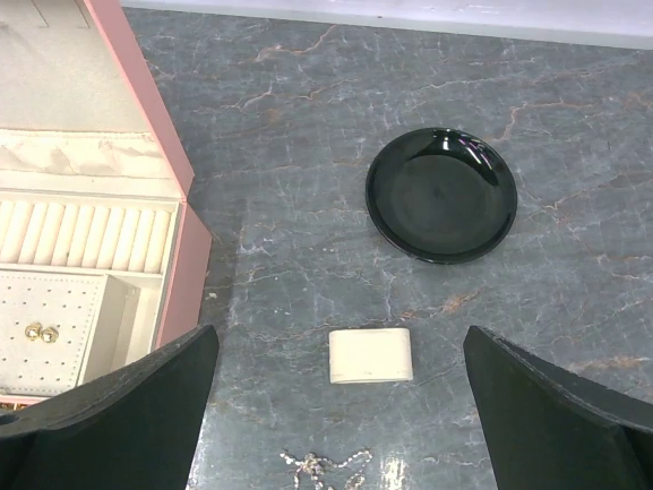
Prompt: Give the depth of the small gold stud at pixel [34, 328] relative to the camera. Reply in plain English.
Response: 340 mm, roughly.

Prompt: From the wrist camera, does the box at pixel [89, 174] show up left or right of the gripper? Reply in plain English.
Response: It's left for the box at pixel [89, 174].

Prompt: hmm, the small gold stud at pixel [34, 328]... left of my hand or right? Reply in plain English.
Response: Left, I think.

